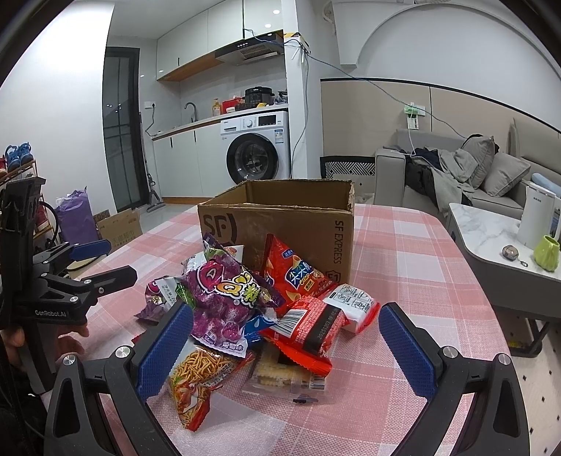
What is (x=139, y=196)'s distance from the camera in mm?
2455

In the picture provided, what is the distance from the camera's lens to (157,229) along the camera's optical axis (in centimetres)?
53.8

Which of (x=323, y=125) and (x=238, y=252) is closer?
(x=238, y=252)

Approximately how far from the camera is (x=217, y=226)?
297mm

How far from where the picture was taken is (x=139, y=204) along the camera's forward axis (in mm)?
2487

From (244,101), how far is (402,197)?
182.8 centimetres

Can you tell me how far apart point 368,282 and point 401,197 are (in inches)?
48.54

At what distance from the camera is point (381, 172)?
128.9 centimetres

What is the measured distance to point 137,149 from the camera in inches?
90.05

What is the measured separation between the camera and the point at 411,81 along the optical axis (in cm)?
149.8

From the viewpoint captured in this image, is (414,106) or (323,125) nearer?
(414,106)

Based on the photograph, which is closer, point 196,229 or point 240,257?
point 240,257

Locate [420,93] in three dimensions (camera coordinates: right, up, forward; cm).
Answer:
(126.9, 126.4, 150.0)

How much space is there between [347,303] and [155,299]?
0.645 feet

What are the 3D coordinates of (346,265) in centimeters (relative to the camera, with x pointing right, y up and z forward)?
(7.6, -4.3, 25.1)

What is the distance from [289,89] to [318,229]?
173.3cm

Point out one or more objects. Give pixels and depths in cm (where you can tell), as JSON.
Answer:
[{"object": "shoe rack", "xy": [9, 175]}, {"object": "green cup", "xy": [549, 252]}, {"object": "red chip bag", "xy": [294, 274], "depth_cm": 23.8}, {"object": "open SF cardboard box", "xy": [287, 226], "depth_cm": 25.6}, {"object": "noodle-snack bag", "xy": [199, 380], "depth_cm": 13.0}, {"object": "cracker pack", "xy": [287, 377], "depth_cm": 15.2}]

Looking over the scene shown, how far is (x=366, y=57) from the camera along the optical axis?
1.600 meters
